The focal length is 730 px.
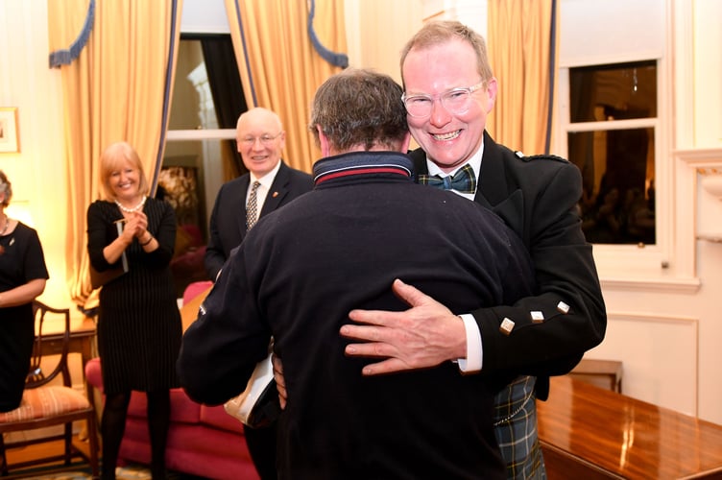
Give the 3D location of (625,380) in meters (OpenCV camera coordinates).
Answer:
(1.70, 0.91, 4.71)

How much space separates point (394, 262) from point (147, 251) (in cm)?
246

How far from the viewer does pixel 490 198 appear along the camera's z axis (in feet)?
5.17

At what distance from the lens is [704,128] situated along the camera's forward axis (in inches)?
169

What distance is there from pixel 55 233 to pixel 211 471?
6.93 ft

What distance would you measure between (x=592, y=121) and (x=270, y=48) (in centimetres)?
231

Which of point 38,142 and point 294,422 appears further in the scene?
point 38,142

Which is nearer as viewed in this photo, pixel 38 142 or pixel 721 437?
pixel 721 437

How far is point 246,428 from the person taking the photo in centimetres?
290

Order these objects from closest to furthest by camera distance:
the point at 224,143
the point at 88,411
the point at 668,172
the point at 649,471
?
the point at 649,471 < the point at 88,411 < the point at 668,172 < the point at 224,143

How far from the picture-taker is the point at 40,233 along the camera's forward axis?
194 inches

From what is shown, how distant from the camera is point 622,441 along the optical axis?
9.05 ft

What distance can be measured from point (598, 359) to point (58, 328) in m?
3.44

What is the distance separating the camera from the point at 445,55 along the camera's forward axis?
1.53 meters

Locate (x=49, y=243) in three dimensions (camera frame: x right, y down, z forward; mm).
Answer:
(-2098, 23, 4930)

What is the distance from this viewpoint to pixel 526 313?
4.51 feet

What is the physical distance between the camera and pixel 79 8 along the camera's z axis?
4.84m

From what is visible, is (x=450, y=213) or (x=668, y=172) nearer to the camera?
(x=450, y=213)

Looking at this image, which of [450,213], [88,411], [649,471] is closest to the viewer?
[450,213]

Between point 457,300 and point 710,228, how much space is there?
362 cm

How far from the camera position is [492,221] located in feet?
4.55

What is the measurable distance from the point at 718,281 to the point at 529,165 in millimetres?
3311

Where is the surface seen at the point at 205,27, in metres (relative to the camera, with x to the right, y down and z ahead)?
(-1.14, -1.56, 5.38)
